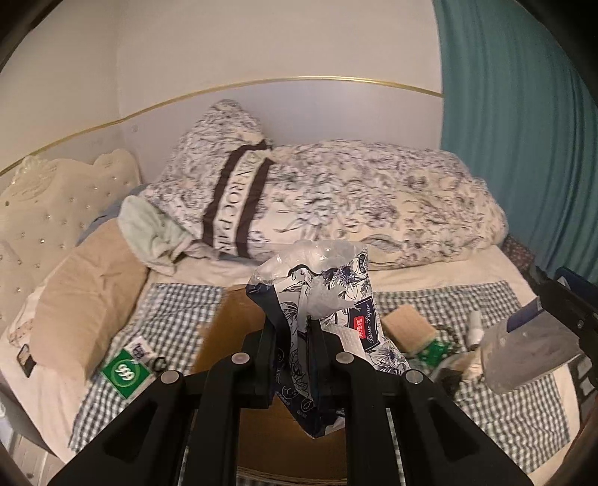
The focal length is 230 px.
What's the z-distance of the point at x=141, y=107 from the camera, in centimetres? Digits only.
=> 105.0
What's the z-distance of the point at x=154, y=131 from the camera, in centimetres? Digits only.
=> 115.1
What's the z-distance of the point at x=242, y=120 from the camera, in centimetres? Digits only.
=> 78.6
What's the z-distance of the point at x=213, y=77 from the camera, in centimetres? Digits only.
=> 94.6
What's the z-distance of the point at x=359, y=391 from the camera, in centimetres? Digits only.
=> 6.1
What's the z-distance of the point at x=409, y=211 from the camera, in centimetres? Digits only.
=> 58.7
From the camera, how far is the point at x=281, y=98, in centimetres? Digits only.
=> 100.1
